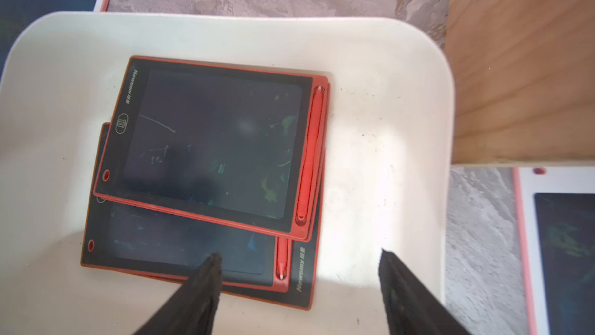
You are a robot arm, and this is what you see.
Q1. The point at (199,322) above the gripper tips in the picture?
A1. no

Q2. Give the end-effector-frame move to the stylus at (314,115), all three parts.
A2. right: 0.5 inches, then up: 0.5 inches, then forward: 5.5 inches

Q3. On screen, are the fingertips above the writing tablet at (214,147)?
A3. no

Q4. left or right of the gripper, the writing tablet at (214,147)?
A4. left

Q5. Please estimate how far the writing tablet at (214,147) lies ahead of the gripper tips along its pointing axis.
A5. 5.4 inches

